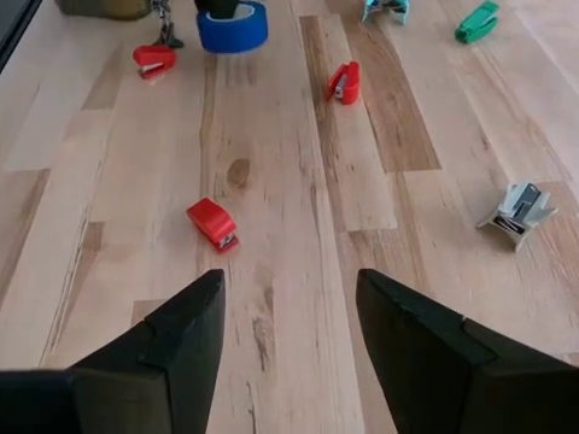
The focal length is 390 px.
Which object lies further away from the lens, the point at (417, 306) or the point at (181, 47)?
The point at (181, 47)

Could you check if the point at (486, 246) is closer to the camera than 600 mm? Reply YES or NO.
YES

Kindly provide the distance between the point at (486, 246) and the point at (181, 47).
Approx. 339 mm

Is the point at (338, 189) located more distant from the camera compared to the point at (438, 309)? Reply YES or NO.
YES

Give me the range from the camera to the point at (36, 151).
Approx. 317 mm

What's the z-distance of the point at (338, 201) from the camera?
Approx. 285 mm

